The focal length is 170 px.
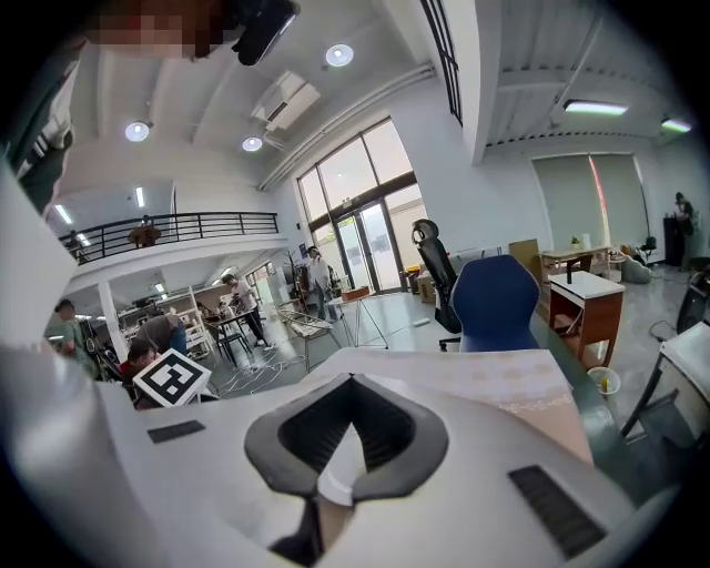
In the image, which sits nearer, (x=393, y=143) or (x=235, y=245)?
(x=393, y=143)

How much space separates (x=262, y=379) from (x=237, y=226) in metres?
4.702

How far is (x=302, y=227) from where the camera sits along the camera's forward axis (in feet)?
15.832

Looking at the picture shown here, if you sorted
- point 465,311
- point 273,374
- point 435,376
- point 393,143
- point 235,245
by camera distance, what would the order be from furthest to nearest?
point 235,245 > point 393,143 > point 273,374 > point 465,311 > point 435,376

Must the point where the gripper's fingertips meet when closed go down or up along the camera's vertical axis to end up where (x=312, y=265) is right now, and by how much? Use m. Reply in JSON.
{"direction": "up", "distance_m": 0.519}

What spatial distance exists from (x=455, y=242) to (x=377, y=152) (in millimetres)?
2937

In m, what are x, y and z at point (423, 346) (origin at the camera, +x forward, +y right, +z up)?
(1.570, 0.686, -0.570)

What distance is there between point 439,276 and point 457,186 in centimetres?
274.1

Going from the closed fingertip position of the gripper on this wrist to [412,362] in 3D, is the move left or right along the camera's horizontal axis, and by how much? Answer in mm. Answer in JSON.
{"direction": "right", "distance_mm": 161}

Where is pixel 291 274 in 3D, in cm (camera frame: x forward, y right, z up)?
(532.0, -211.9, 51.8)

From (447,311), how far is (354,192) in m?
4.145

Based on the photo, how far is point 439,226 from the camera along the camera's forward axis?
3.068 meters

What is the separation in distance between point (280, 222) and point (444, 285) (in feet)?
18.892

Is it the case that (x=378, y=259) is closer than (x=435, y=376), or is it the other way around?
(x=435, y=376)

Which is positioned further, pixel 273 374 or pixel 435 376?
pixel 273 374

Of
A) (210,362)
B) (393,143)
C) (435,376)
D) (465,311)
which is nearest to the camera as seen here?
(435,376)

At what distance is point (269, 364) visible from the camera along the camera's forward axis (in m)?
2.041

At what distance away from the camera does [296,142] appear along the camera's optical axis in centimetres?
380.8

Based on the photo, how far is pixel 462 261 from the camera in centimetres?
273.4

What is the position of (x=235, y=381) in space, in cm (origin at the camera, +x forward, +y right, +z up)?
(170.8, -152.2, -115.9)

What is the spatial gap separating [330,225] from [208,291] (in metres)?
6.574

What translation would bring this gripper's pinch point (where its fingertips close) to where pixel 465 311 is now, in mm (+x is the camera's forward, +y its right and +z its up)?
(679, 589, -58)

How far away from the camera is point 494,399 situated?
0.715 feet

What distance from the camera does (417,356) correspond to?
43.5 centimetres

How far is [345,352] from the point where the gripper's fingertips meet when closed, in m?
0.488

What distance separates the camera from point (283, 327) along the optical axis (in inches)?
150.42

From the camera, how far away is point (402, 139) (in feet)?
9.444
